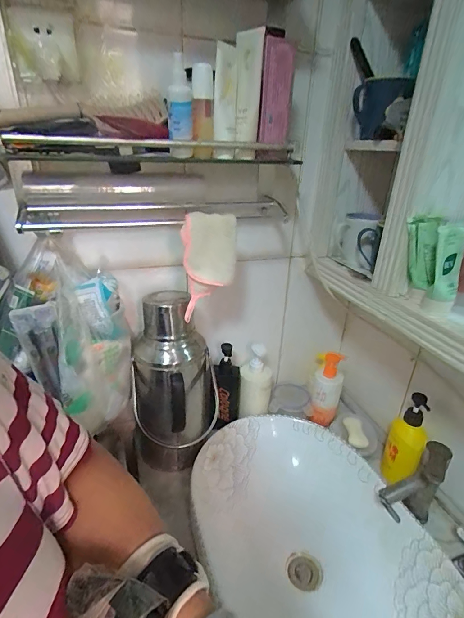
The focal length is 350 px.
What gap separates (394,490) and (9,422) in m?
0.63

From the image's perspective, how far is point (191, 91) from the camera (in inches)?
20.94

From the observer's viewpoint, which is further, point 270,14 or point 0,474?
point 270,14

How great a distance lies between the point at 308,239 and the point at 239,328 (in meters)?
0.26

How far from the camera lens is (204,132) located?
1.771 ft

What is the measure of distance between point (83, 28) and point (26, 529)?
657 mm

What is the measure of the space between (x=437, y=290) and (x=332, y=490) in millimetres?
493

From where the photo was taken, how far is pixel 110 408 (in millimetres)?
664

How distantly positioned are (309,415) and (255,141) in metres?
0.70

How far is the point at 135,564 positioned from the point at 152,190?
56.1 centimetres

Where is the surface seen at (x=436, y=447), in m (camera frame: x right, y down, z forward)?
(0.386, 0.261, 0.655)

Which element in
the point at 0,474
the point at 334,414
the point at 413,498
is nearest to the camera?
the point at 0,474

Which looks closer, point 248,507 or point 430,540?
point 430,540

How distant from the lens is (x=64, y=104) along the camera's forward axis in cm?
55.9

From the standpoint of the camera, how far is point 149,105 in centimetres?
58.1

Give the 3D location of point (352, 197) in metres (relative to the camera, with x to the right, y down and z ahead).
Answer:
(0.267, -0.247, 0.767)

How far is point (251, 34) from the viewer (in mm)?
516

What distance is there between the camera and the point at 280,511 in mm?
757

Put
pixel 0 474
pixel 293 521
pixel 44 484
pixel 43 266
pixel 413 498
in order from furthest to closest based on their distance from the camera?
pixel 293 521, pixel 413 498, pixel 43 266, pixel 44 484, pixel 0 474

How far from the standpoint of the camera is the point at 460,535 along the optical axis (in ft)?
2.13

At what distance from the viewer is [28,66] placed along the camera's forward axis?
0.53 m

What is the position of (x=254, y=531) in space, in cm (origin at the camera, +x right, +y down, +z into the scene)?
(4.8, 47.6, 74.1)

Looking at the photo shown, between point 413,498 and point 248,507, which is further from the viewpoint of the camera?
point 248,507
